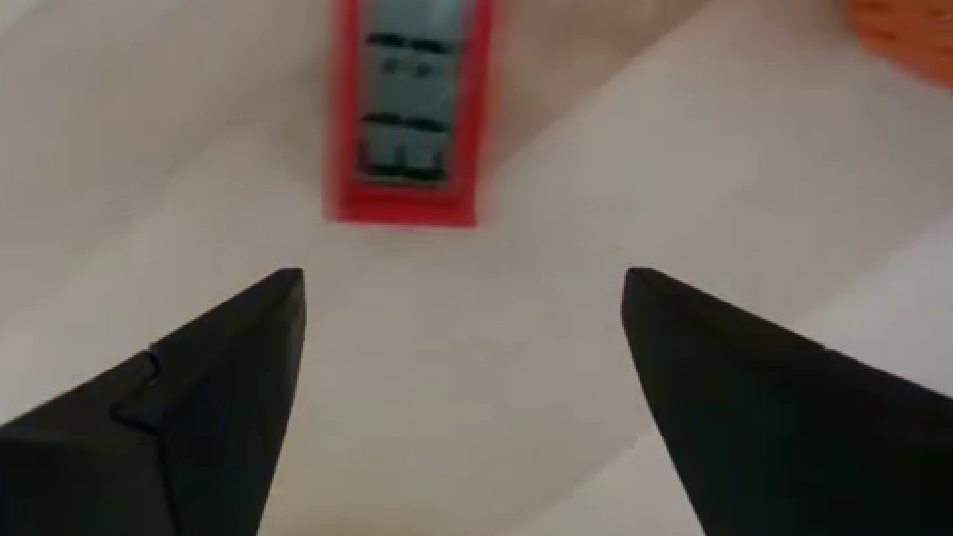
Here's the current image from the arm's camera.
**Question:** Before grasping, in my camera's picture, do I need to go up or down to point straight at the red packet?
**Answer:** Up.

**Question:** Should the hand be moved left or right to match up with the red packet?
**Answer:** Left.

**Question:** How far forward, along the gripper's axis, is the red packet from the tips of the jaws?
**Answer:** ~0.044 m.

